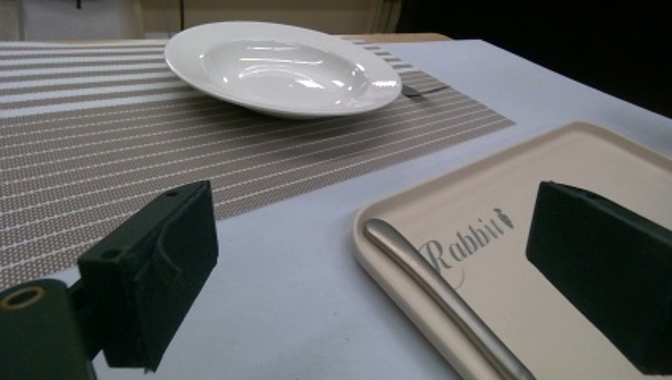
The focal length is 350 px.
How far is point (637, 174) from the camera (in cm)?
33.9
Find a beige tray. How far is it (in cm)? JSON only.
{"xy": [579, 155], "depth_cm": 35.0}
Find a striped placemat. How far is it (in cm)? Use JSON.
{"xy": [114, 135], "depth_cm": 24.0}
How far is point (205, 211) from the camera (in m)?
0.089
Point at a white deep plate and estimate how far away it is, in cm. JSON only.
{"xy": [286, 70], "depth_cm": 36.4}
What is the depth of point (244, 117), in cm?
29.0
